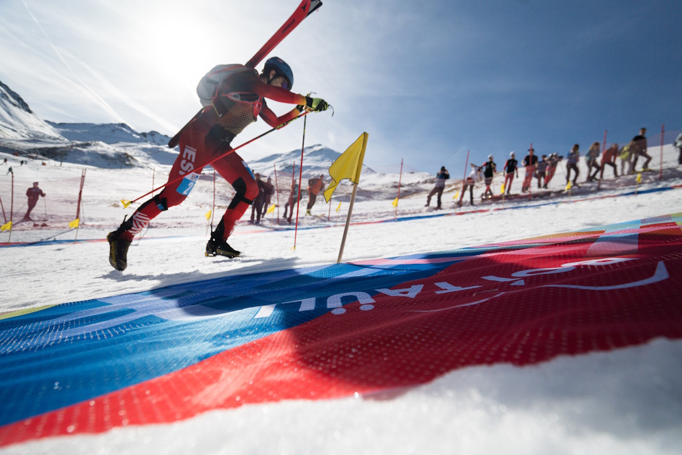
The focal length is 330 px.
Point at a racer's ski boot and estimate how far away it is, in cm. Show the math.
Pixel: (119, 246)
Edges: (116, 269), (123, 219)
Apparent span = √((123 − 116)² + (269 − 219)²) = 50 px
Real span ≈ 28.5 cm
Depth = focal length × real span / apparent span = 330 × 28.5 / 50 = 188.1 cm
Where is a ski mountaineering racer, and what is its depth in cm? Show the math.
Pixel: (215, 143)
Edges: (123, 269), (284, 62)
Apparent span = √((284 − 123)² + (269 − 62)²) = 262 px
Real span ≈ 151.7 cm
Depth = focal length × real span / apparent span = 330 × 151.7 / 262 = 191.1 cm
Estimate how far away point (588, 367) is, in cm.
63.3
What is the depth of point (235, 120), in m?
1.948
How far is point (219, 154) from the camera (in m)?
1.955
